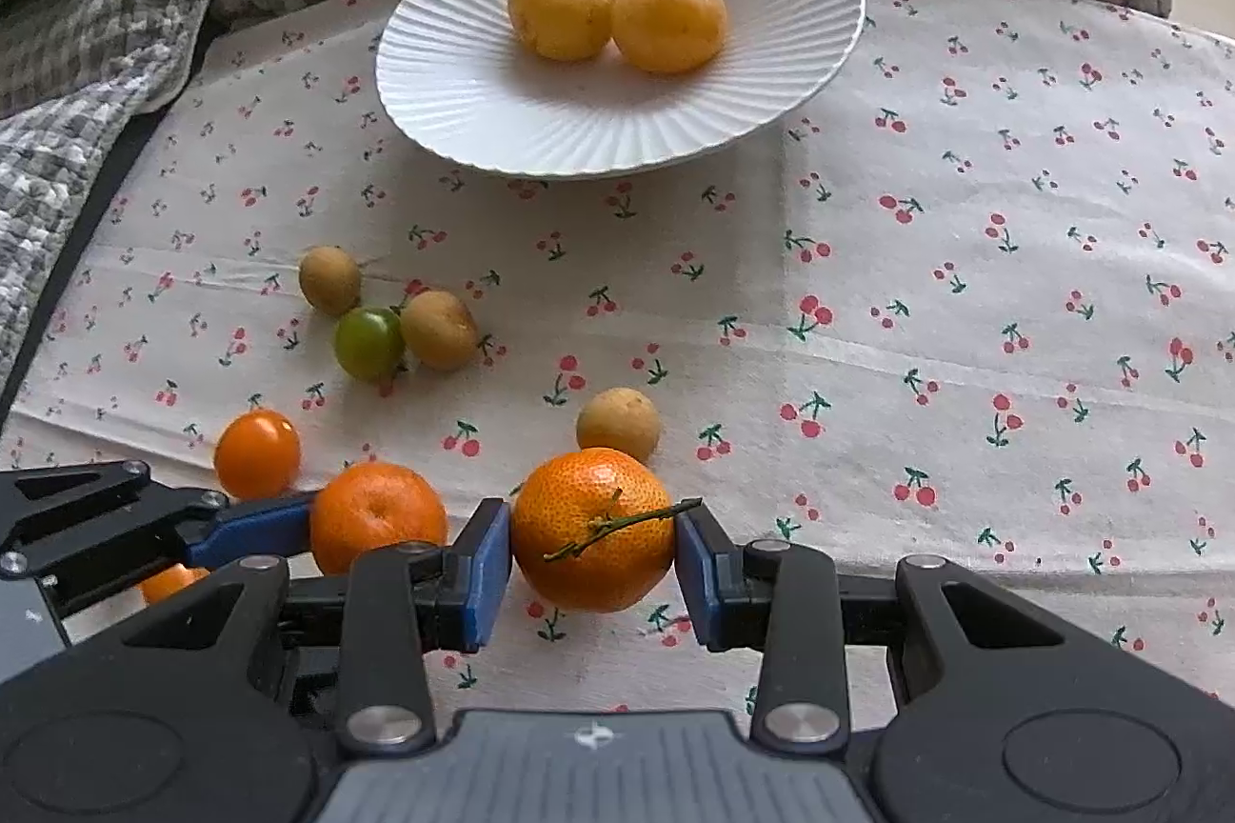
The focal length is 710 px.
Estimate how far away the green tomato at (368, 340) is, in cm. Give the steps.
True size ≈ 2.8 cm
Endpoints: (368, 308), (368, 384)
Size in the image = 384 − 308 = 76 px
Distance from the camera = focal length × true size ÷ size in the image = 710 × 2.8 ÷ 76 = 26.2 cm
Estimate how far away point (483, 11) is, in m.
0.31
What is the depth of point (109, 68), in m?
0.38
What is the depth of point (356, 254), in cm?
29.0
